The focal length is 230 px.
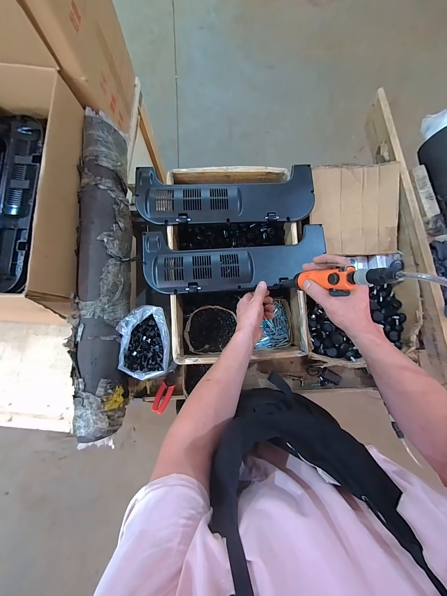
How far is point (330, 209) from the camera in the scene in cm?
67.9

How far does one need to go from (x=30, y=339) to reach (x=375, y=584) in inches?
36.13

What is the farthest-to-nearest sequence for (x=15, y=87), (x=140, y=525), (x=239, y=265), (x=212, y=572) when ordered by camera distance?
1. (x=15, y=87)
2. (x=239, y=265)
3. (x=140, y=525)
4. (x=212, y=572)

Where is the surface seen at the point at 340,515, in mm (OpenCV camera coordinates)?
(121, 226, 237)

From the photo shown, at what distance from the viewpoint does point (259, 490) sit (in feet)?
0.869

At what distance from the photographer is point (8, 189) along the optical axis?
1.955 feet

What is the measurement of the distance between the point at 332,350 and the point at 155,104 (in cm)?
182.0

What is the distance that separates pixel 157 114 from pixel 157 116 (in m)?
0.012

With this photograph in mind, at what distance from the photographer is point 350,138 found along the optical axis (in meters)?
1.670

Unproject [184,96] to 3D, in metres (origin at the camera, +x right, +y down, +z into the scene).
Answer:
(-0.270, -1.397, 1.585)

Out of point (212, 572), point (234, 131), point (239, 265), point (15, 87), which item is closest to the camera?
point (212, 572)

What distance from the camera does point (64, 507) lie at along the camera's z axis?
1241 millimetres

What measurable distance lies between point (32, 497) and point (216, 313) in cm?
155.9

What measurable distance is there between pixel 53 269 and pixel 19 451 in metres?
1.407

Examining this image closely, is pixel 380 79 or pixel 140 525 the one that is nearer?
pixel 140 525

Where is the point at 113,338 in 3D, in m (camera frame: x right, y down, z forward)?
(-0.275, 0.101, 0.571)

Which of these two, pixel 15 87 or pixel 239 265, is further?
pixel 15 87

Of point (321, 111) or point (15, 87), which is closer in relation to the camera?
point (15, 87)

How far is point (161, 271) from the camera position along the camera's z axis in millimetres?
567

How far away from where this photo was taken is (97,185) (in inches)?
23.30

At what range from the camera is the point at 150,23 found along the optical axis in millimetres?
1556

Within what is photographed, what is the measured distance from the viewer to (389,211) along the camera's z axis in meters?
0.668

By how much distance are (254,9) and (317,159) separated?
125.8cm
